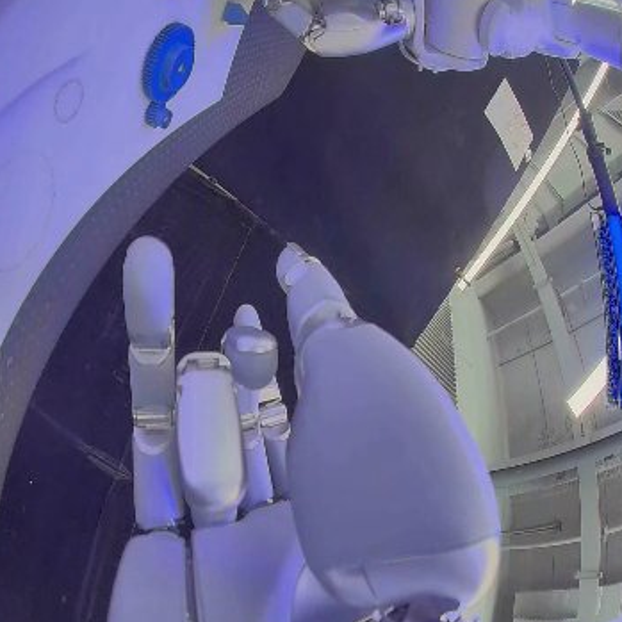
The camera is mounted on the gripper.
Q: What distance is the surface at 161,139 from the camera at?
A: about 22.1 centimetres
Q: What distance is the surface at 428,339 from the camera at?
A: about 158.3 centimetres
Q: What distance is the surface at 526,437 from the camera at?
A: about 163.6 centimetres
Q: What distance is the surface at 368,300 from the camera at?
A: about 112.1 centimetres
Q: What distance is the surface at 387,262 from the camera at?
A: about 105.3 centimetres
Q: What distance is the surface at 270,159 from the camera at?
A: about 85.9 centimetres
